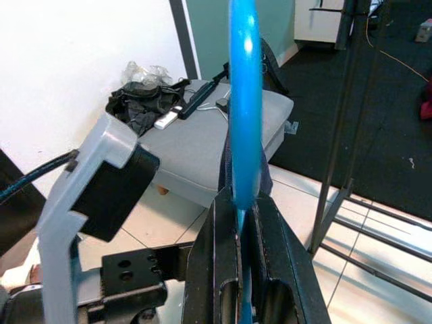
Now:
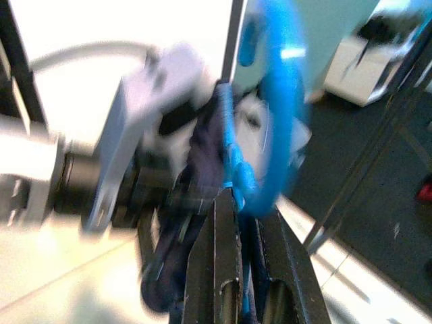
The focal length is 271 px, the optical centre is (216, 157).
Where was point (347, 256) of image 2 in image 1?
[369, 209]
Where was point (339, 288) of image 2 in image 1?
[371, 244]
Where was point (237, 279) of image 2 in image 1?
on the gripper
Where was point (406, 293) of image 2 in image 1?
out of view
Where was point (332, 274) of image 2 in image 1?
[359, 233]
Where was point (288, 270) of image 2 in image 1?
on the gripper
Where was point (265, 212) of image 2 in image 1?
on the gripper
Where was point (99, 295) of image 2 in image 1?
out of view
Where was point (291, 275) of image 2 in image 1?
on the gripper
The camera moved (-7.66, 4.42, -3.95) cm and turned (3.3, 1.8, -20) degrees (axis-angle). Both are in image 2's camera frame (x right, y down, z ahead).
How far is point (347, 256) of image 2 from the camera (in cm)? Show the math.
In image 1: (369, 209)
Lens distortion: small
Corrected for the turn = (369, 209) rotated by (-3.3, -1.8, 20) degrees = (331, 272)
Parallax in x = 331 - 347 = -16 px
Pixels from centre = 331 - 216 = 115 px
Depth = (focal length × move right - pixels from centre × move ahead) / parallax = (271 × (-7.66) - 115 × (-3.95)) / (-16) = (-2075.86 - (-454.25)) / (-16) = -1621.61 / (-16) = 101.4 cm
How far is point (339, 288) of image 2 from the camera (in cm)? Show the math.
In image 1: (371, 244)
Lens distortion: small
Corrected for the turn = (371, 244) rotated by (-3.3, -1.8, 20) degrees = (322, 307)
Parallax in y = 307 - 288 = 19 px
Pixels from centre = 307 - 157 = 150 px
Depth = (focal length × move down - pixels from centre × move ahead) / parallax = (271 × 4.42 - 150 × (-3.95)) / 19 = (1197.82 - (-592.5)) / 19 = 1790.32 / 19 = 94.2 cm
